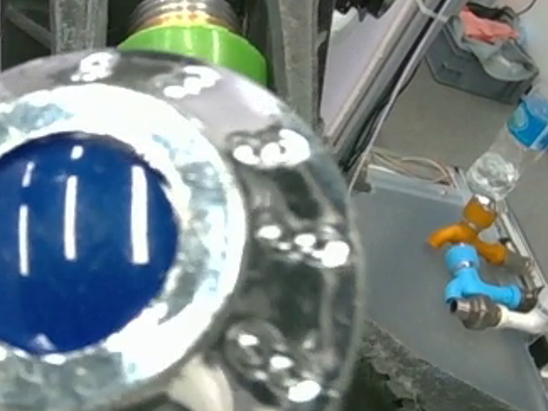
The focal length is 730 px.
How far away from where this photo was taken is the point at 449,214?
98.1 cm

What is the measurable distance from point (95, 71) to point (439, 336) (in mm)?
780

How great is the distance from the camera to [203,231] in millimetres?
61

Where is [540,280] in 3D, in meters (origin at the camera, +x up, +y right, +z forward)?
(-0.094, 0.328, 0.933)

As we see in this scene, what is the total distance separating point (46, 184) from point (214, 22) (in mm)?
71

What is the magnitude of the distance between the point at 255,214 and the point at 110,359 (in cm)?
1.7

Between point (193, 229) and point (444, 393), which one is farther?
point (444, 393)

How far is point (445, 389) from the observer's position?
0.314 feet

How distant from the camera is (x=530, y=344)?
86.0 centimetres

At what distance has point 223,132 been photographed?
0.066 meters

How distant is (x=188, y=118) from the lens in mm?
66

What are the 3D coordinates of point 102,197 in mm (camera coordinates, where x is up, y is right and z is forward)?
(1, -15, 62)

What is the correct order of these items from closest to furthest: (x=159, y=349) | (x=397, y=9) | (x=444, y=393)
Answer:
(x=159, y=349), (x=444, y=393), (x=397, y=9)

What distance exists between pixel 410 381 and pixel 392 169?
923mm

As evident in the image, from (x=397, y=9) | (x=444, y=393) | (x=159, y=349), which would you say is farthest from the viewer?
(x=397, y=9)

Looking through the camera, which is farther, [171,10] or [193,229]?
[171,10]

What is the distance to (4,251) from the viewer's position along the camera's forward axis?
61mm

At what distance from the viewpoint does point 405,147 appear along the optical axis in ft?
8.571

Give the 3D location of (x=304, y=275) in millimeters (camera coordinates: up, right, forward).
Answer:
(-6, 2, 62)

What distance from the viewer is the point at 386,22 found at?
82.0 cm

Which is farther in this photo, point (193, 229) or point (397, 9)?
point (397, 9)
